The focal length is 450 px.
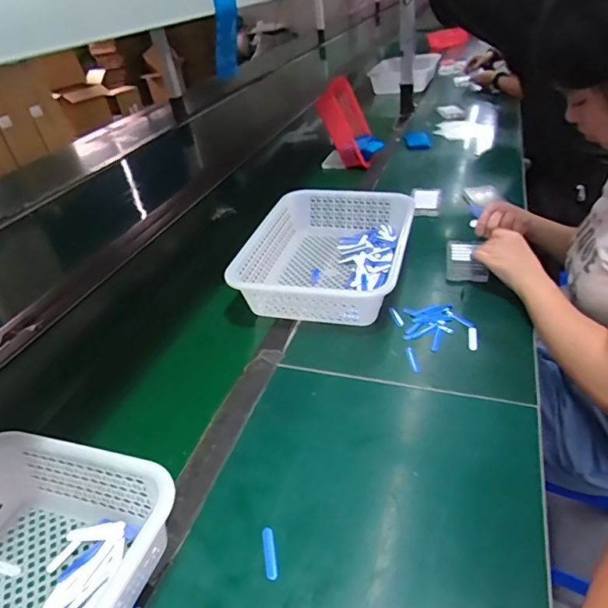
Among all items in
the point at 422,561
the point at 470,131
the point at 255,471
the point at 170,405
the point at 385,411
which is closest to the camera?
the point at 422,561

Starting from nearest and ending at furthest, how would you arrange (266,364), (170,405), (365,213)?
(266,364) → (170,405) → (365,213)

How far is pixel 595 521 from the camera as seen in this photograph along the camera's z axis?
3.249 feet

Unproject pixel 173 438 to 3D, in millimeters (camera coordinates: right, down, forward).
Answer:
(-213, 221, 732)

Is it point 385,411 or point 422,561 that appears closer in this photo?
point 422,561

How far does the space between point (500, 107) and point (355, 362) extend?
1.600m

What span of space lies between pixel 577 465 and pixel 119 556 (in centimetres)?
65.5

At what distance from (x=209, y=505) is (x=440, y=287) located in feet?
1.685

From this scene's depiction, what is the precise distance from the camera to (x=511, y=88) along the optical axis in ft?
6.071

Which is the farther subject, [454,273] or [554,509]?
[554,509]

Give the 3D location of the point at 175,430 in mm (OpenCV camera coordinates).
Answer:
(-211, 210, 738)

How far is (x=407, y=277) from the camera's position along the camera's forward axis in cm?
83.2

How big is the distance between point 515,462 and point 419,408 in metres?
0.126

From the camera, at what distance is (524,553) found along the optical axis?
403 millimetres

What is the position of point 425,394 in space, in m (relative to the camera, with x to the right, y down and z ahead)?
(0.159, 0.119, 0.582)

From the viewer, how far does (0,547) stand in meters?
0.471

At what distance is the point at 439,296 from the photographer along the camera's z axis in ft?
2.505

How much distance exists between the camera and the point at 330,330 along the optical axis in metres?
0.705

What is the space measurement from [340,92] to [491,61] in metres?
1.234

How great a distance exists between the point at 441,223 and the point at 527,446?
0.601m

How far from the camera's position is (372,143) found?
1.289 m

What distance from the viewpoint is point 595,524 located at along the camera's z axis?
3.248 ft

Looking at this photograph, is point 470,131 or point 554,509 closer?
point 554,509
